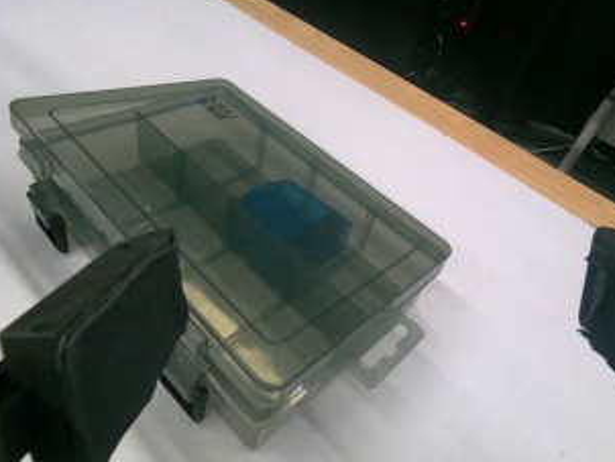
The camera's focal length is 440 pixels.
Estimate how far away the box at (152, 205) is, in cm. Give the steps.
True span: about 21.9 cm
Endpoints: (12, 102), (382, 376)
Apparent span = sqrt((382 - 12)^2 + (376 - 102)^2) = 460 px
Distance from the camera = focal length * true span / apparent span = 440 * 21.9 / 460 = 20.9 cm
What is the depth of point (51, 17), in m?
0.413
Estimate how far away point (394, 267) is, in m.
0.211
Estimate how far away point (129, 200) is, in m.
0.197
